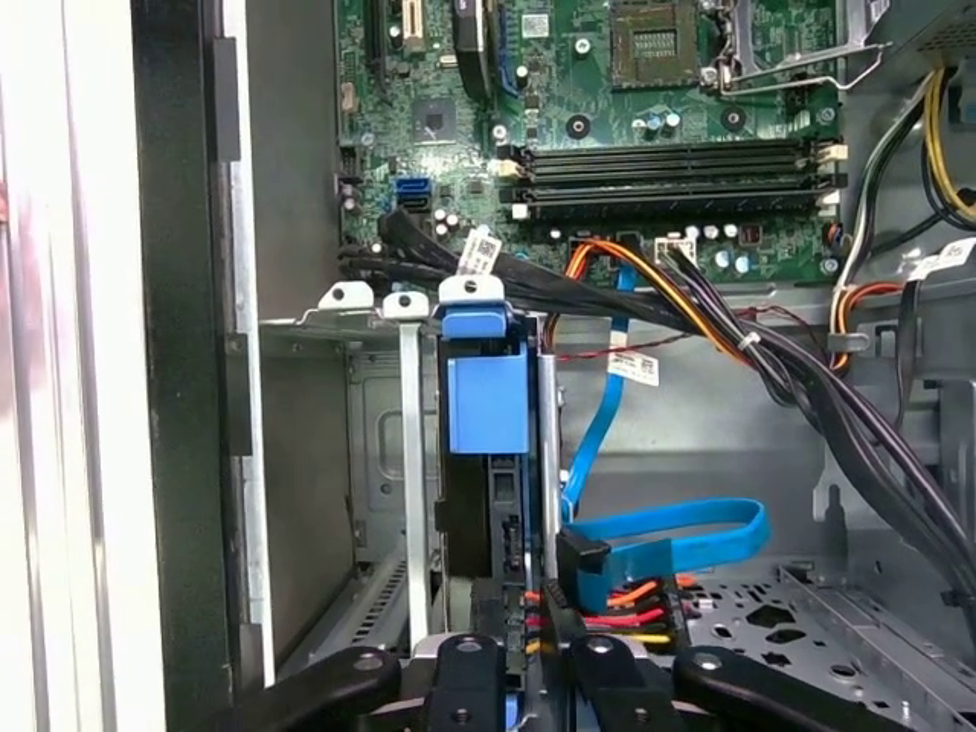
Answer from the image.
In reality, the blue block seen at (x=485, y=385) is 0.021 meters wide.
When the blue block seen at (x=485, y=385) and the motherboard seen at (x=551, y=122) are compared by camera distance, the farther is the motherboard.
